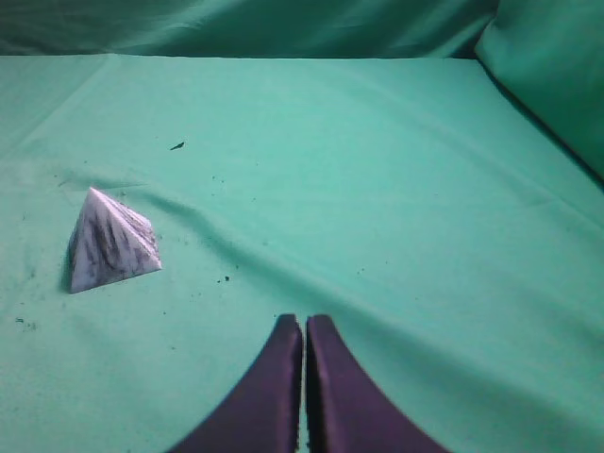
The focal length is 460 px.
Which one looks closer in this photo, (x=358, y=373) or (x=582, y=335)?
(x=358, y=373)

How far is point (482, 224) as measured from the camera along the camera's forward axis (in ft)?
1.157

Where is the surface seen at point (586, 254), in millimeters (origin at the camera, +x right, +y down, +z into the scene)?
(197, 31, 327)

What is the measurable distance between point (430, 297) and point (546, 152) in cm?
21.4

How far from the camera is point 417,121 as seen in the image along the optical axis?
0.463 metres

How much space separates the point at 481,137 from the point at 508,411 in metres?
0.271

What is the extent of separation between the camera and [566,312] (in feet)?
0.952

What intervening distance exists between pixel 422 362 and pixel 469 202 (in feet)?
0.505

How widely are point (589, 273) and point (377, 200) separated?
0.506 feet

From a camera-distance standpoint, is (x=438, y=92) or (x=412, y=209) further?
(x=438, y=92)

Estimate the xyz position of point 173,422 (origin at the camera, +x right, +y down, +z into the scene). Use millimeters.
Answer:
(-66, 107, 235)

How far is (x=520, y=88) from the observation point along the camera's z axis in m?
0.492

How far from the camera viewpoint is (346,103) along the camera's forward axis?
0.492m

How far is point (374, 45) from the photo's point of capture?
585 millimetres

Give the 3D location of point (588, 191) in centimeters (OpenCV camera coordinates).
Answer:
(23.0, -1.5, 37.8)

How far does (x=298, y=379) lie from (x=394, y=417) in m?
0.025

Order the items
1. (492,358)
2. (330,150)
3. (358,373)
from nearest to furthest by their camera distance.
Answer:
(358,373) < (492,358) < (330,150)

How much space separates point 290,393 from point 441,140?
0.393 m

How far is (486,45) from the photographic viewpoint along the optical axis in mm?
562

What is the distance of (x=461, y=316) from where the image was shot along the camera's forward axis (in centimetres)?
28.9

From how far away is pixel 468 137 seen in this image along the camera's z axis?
43.6 centimetres

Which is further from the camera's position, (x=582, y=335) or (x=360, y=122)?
(x=360, y=122)

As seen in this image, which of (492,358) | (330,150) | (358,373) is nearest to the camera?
(358,373)
